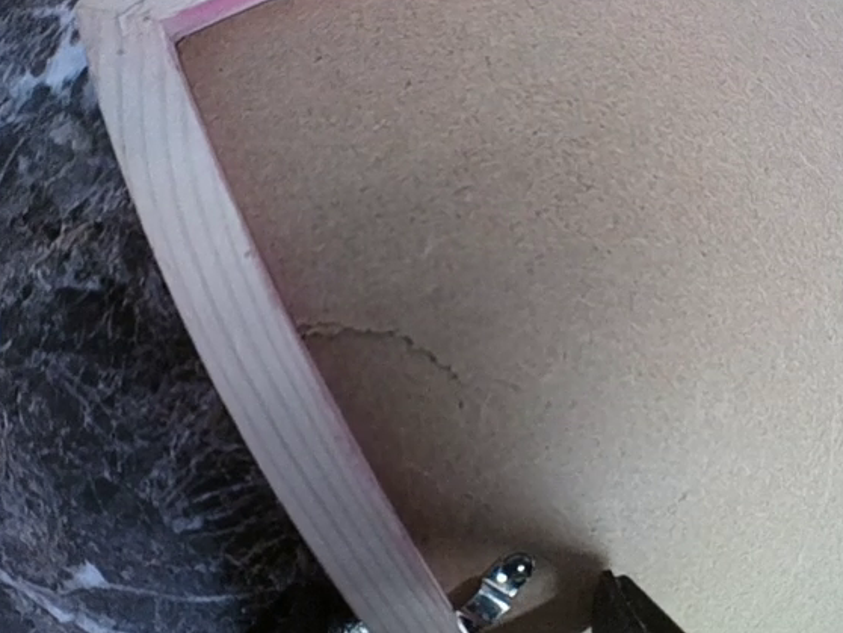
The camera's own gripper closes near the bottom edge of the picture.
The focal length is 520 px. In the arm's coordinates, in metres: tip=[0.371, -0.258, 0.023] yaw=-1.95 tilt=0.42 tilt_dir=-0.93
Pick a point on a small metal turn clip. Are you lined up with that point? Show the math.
Small metal turn clip: pixel (509, 573)
Spot straight below the gripper: (455, 598)
Error right in the image ~ 0.011 m
Error up in the image ~ 0.004 m
Image right, in the arm's axes = (cos(yaw), sin(yaw)) = (cos(-1.95), sin(-1.95)) = (-0.370, -0.929)
Image up, in the arm's axes = (-sin(yaw), cos(yaw)) = (0.929, -0.370)
Move = error right * image right + error up * image up = 0.011 * (-0.370, -0.929) + 0.004 * (0.929, -0.370) = (0.000, -0.012) m
Goal = tip + move = (0.371, -0.258) + (0.000, -0.012) = (0.371, -0.270) m
Distance to move = sqrt(0.000**2 + (-0.012)**2) = 0.012 m
Lined up (within 0.02 m)? 0.012 < 0.02, so yes
